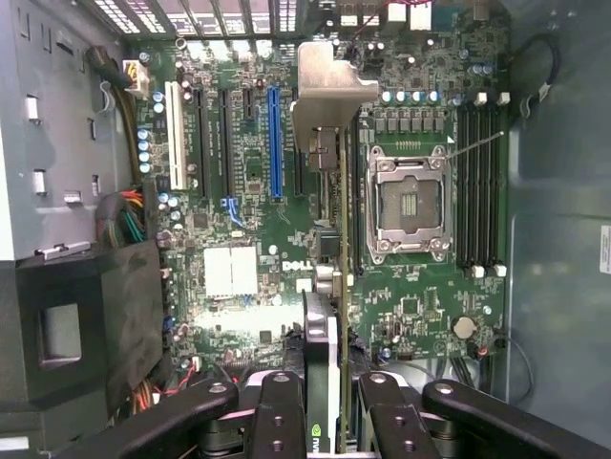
From the lens, the CPU socket at <410, 202> is about 0.330 m away.
From the lens, the motherboard at <239, 192> is about 0.323 m away.
From the lens, the gpu at <323, 335> is about 0.129 m away.
From the lens, the point at <409, 223> is about 0.331 m away.
From the lens, the point at <529, 186> is about 0.312 m away.
From the lens, the point at <133, 346> is about 0.251 m away.
Comparing how far the point at <203, 222> and the point at <74, 410> are from the camera, the nearer is the point at <74, 410>.
The estimated depth of the point at <521, 177> from the camera is 0.322 m.
